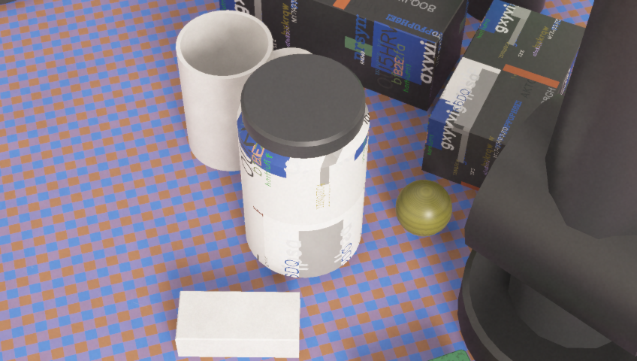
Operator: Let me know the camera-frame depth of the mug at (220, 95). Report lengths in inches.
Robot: roughly 28.1 inches
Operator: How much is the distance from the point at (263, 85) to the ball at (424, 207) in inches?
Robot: roughly 6.0 inches
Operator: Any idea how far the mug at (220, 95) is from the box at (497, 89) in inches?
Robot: roughly 7.8 inches
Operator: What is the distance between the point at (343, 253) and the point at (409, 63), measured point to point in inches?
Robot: roughly 6.5 inches
